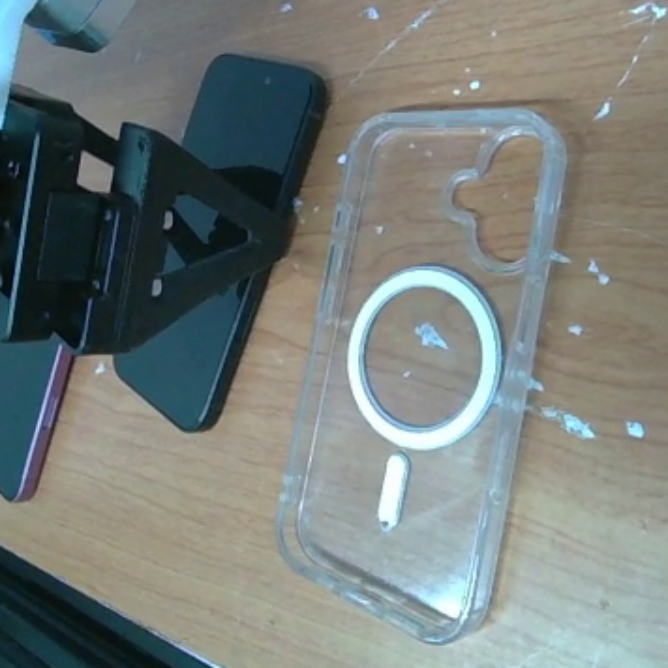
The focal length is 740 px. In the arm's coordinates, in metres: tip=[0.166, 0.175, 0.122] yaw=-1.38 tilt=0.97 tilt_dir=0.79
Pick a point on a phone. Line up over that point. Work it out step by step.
Phone: pixel (263, 117)
Going straight down, the gripper lands at: (640, 478)
Offset right in the picture ≈ -0.124 m
Offset up in the picture ≈ 0.133 m
Picture right, in the arm's axes = (cos(yaw), sin(yaw)) = (cos(-1.38), sin(-1.38)) = (0.190, -0.982)
Picture up, in the arm's axes = (-sin(yaw), cos(yaw)) = (0.982, 0.190)
Move = offset right · picture right + offset up · picture up = -0.124 · (0.190, -0.982) + 0.133 · (0.982, 0.190) = (0.107, 0.147) m
New position = tip + move = (0.166, 0.175) + (0.107, 0.147) = (0.273, 0.322) m
Distance to move = √(0.107² + 0.147²) = 0.182 m
Lined up before moving (within 0.02 m)? 0.182 ≥ 0.02, so no
